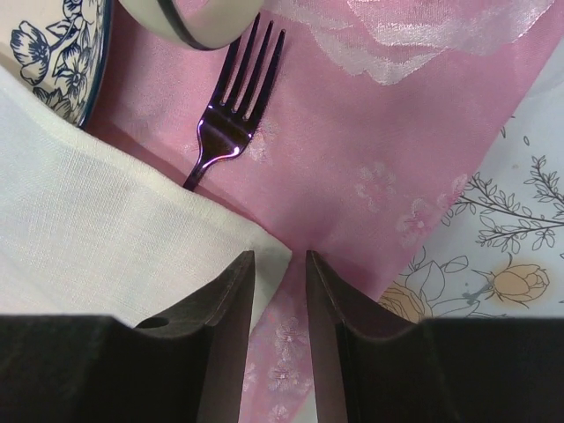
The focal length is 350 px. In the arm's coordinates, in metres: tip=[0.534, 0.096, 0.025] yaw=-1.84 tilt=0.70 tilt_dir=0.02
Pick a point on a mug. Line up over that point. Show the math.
Mug: at (220, 21)
Going straight down, the gripper lands at: (280, 257)
Gap right in the image ≈ -0.007 m
Gap up in the image ≈ 0.084 m
Image right, in the arm's axes = (cos(yaw), sin(yaw)) = (cos(-1.84), sin(-1.84)) = (-0.266, -0.964)
Image up, in the arm's axes = (-sin(yaw), cos(yaw)) = (0.964, -0.266)
Move = gap right × image right + gap up × image up = -0.007 × (-0.266, -0.964) + 0.084 × (0.964, -0.266) = (0.083, -0.016) m
New position = tip + move = (0.534, 0.096) + (0.083, -0.016) = (0.617, 0.080) m
Distance to move = √(0.083² + (-0.016)²) = 0.085 m
Lined up before the move (within 0.02 m)? 0.085 ≥ 0.02, so no
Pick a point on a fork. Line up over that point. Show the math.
Fork: at (226, 129)
Going straight down, the gripper lands at: (280, 257)
Gap right in the image ≈ -0.023 m
Gap up in the image ≈ 0.055 m
Image right, in the arm's axes = (cos(yaw), sin(yaw)) = (cos(-1.84), sin(-1.84)) = (-0.266, -0.964)
Image up, in the arm's axes = (-sin(yaw), cos(yaw)) = (0.964, -0.266)
Move = gap right × image right + gap up × image up = -0.023 × (-0.266, -0.964) + 0.055 × (0.964, -0.266) = (0.059, 0.008) m
New position = tip + move = (0.534, 0.096) + (0.059, 0.008) = (0.593, 0.104) m
Distance to move = √(0.059² + 0.008²) = 0.060 m
Lined up before the move (within 0.02 m)? 0.060 ≥ 0.02, so no
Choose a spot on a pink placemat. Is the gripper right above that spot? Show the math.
Pink placemat: at (397, 92)
Going straight down, the gripper lands at: (280, 257)
Gap right in the image ≈ 0.045 m
Gap up in the image ≈ 0.067 m
Image right, in the arm's axes = (cos(yaw), sin(yaw)) = (cos(-1.84), sin(-1.84)) = (-0.266, -0.964)
Image up, in the arm's axes = (-sin(yaw), cos(yaw)) = (0.964, -0.266)
Move = gap right × image right + gap up × image up = 0.045 × (-0.266, -0.964) + 0.067 × (0.964, -0.266) = (0.053, -0.061) m
New position = tip + move = (0.534, 0.096) + (0.053, -0.061) = (0.587, 0.035) m
Distance to move = √(0.053² + (-0.061)²) = 0.081 m
Lined up (within 0.02 m)? 0.081 ≥ 0.02, so no
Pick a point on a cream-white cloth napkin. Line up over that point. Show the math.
Cream-white cloth napkin: at (102, 235)
Going straight down, the gripper lands at: (280, 257)
Gap right in the image ≈ -0.089 m
Gap up in the image ≈ 0.006 m
Image right, in the arm's axes = (cos(yaw), sin(yaw)) = (cos(-1.84), sin(-1.84)) = (-0.266, -0.964)
Image up, in the arm's axes = (-sin(yaw), cos(yaw)) = (0.964, -0.266)
Move = gap right × image right + gap up × image up = -0.089 × (-0.266, -0.964) + 0.006 × (0.964, -0.266) = (0.029, 0.084) m
New position = tip + move = (0.534, 0.096) + (0.029, 0.084) = (0.563, 0.180) m
Distance to move = √(0.029² + 0.084²) = 0.089 m
Lined up before the move (within 0.02 m)? 0.089 ≥ 0.02, so no
